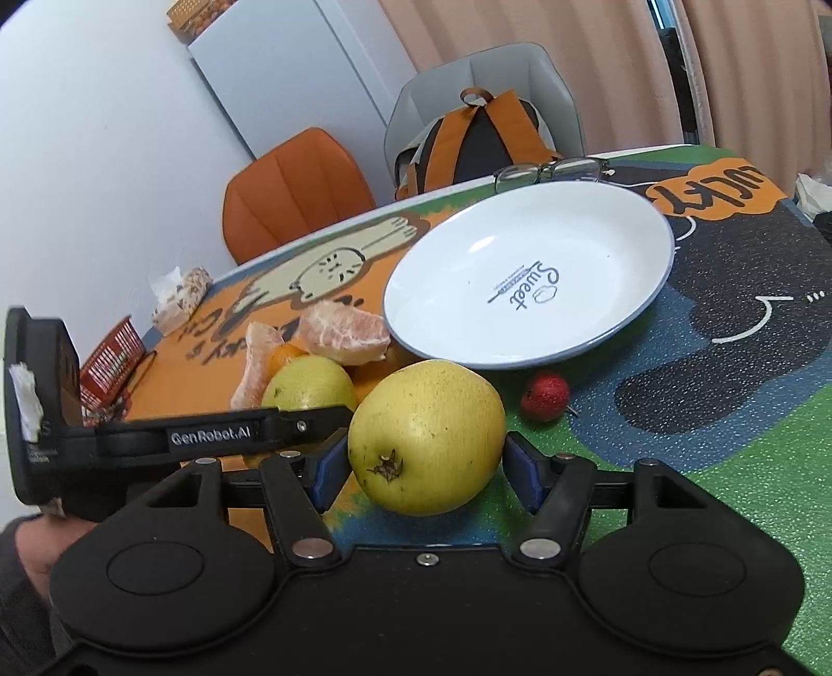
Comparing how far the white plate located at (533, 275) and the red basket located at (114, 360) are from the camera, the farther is the red basket.
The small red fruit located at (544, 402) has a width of 2.6 cm.
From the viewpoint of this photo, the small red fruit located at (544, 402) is 18.5 cm away.
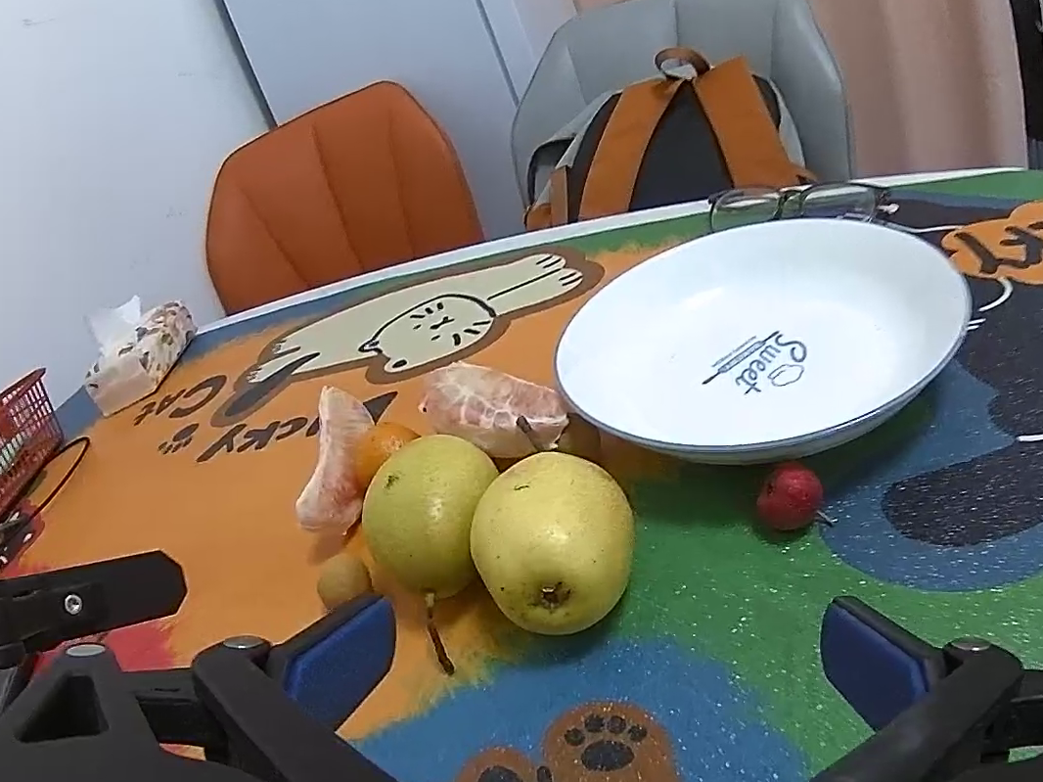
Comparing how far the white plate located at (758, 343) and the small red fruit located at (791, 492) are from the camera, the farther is the white plate.
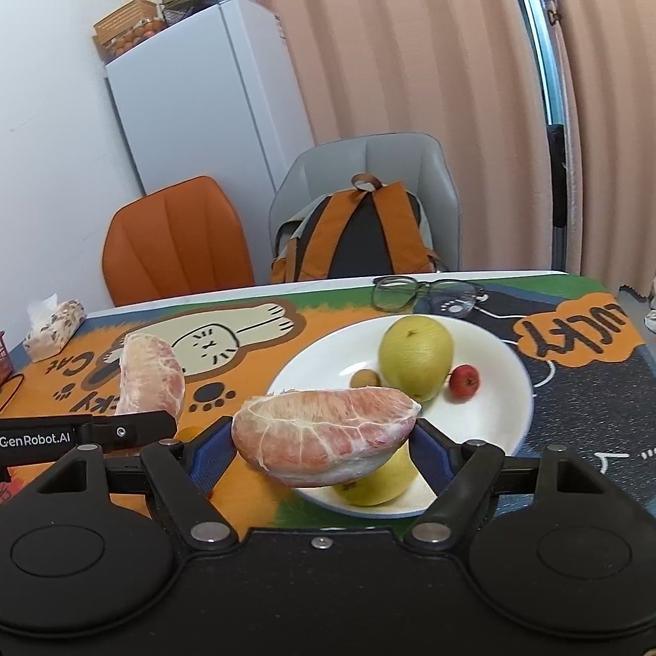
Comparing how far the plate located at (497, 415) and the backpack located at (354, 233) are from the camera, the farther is the backpack.
